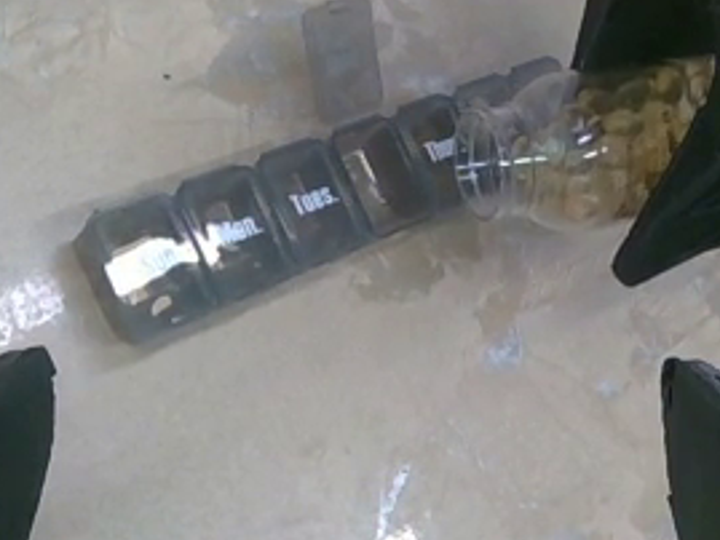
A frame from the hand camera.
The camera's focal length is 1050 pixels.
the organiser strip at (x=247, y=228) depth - 0.32 meters.
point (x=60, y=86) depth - 0.32 meters.
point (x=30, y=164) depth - 0.31 meters.
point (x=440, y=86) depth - 0.40 meters.
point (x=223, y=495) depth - 0.32 meters.
